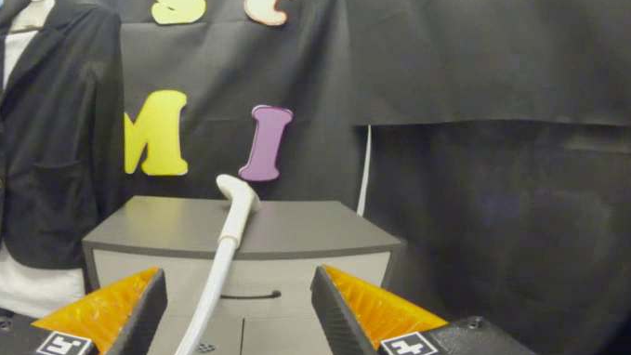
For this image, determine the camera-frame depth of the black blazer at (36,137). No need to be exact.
The depth is 36 centimeters.
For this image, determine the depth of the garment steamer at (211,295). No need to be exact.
The depth is 37 centimeters.
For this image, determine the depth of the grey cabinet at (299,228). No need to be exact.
The depth is 57 centimeters.
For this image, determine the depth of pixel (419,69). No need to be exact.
The depth is 71 centimeters.
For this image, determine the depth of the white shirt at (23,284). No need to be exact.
The depth is 36 centimeters.
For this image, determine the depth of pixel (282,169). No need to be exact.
The depth is 109 centimeters.
